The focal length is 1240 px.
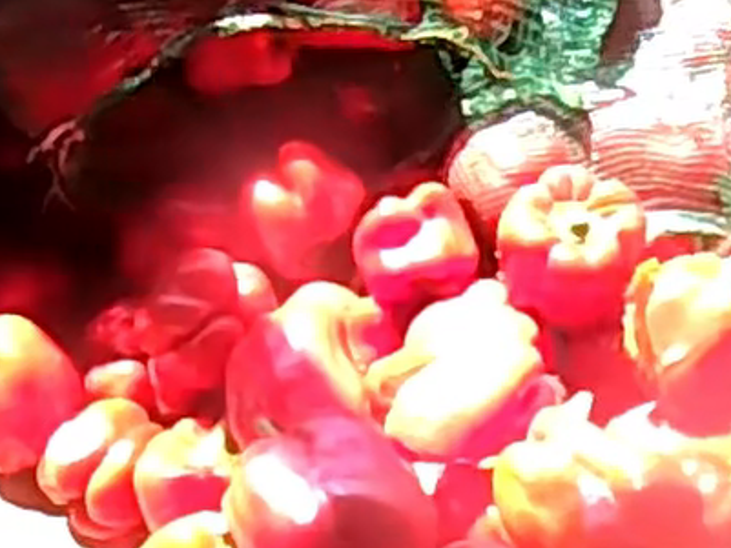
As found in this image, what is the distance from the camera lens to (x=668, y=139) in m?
0.94

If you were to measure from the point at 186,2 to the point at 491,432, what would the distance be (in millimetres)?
384

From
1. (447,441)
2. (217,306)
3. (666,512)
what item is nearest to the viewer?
(666,512)

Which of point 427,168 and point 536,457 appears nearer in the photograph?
point 536,457

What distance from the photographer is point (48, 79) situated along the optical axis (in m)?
0.94

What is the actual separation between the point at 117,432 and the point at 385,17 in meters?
0.36

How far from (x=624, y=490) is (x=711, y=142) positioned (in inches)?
13.37

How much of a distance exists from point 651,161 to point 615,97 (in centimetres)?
6.2

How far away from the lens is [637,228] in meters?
0.86

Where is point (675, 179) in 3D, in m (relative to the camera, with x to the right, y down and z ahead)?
(0.234, -0.072, 0.938)

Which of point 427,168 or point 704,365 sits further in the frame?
point 427,168

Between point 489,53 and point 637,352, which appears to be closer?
point 637,352

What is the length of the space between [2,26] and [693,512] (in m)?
0.59

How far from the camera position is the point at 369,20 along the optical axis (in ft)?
3.04

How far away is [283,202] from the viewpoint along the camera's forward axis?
36.34 inches

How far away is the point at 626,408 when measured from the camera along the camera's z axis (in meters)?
0.87

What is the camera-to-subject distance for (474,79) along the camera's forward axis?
3.221 feet

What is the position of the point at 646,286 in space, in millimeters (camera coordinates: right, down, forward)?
(189, 9, 836)

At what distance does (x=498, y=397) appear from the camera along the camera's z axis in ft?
2.60

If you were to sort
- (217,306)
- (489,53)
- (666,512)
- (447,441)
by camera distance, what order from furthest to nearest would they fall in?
1. (489,53)
2. (217,306)
3. (447,441)
4. (666,512)

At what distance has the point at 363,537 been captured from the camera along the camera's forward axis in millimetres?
692

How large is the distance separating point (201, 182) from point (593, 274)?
0.33 metres

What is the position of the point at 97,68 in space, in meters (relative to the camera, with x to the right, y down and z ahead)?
(-0.196, -0.151, 0.899)
